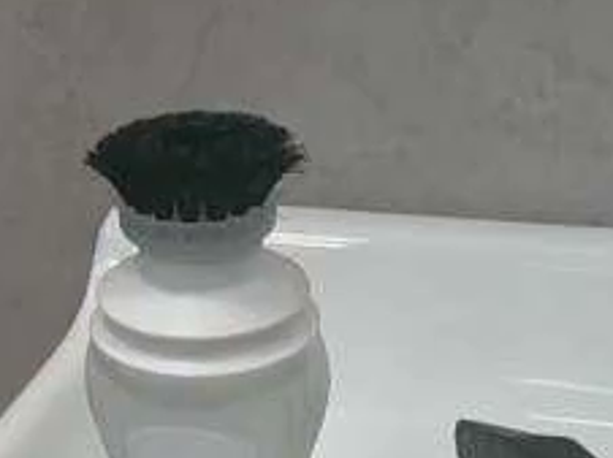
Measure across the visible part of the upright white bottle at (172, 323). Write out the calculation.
Physical size ~ 3.8 cm
Opposite edges: (90, 323), (318, 323)
Size in pixels = 318 - 90 = 228 px
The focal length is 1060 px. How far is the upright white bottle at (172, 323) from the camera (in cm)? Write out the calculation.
Distance = focal length * physical size / size in pixels = 1060 * 3.8 / 228 = 17.7 cm
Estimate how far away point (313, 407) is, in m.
0.178
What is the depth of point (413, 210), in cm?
35.8
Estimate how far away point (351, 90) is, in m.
0.352
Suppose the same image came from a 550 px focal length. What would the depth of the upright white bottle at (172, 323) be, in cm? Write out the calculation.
Distance = focal length * physical size / size in pixels = 550 * 3.8 / 228 = 9.2 cm
